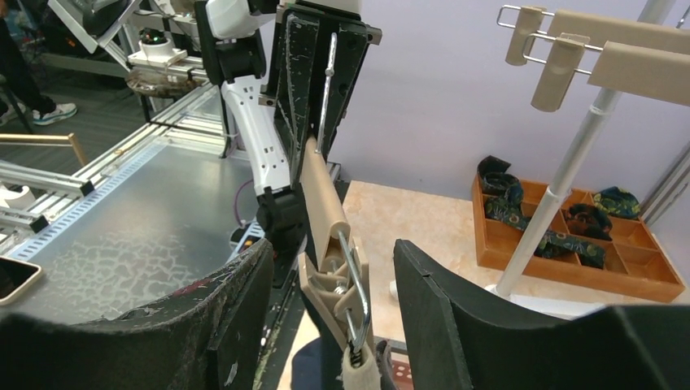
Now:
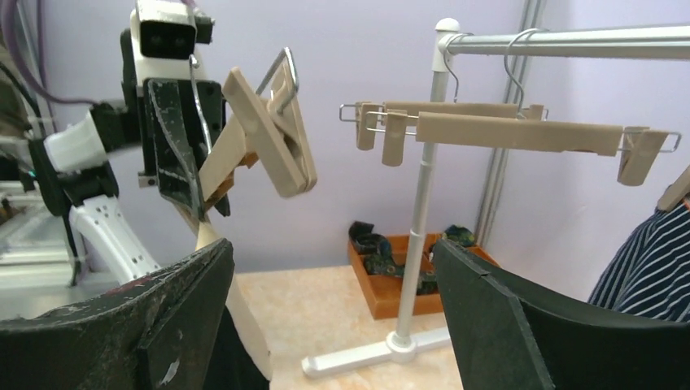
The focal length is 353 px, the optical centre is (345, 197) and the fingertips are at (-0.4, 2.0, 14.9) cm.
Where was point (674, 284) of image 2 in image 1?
out of view
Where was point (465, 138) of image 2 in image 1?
[669, 90]
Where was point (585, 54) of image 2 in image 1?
out of view
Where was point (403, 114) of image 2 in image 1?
[579, 42]
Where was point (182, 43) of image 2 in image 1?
out of view
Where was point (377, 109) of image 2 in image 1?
[543, 19]
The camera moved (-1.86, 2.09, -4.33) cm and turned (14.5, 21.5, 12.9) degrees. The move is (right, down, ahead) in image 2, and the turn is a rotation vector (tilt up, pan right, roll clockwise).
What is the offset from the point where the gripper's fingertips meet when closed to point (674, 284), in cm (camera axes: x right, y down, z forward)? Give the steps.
Same point in image 1: out of view, so can't triangulate
Estimated depth: about 24.5 cm
Right of the camera: about 23.2 cm
Down from the camera: about 6.2 cm
Offset = (right, down, depth) - fingertips = (23.2, 6.2, 24.5) - (-0.4, 2.0, 14.9) = (23.6, 4.2, 9.6) cm
Is that point where the fingertips would close? no
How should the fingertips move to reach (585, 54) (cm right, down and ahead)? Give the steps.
Same point in image 1: out of view, so can't triangulate
Estimated depth: about 26.1 cm
Right of the camera: about 18.0 cm
Down from the camera: about -10.8 cm
Offset = (right, down, depth) - fingertips = (18.0, -10.8, 26.1) - (-0.4, 2.0, 14.9) = (18.4, -12.8, 11.2) cm
Is that point where the fingertips would close? no
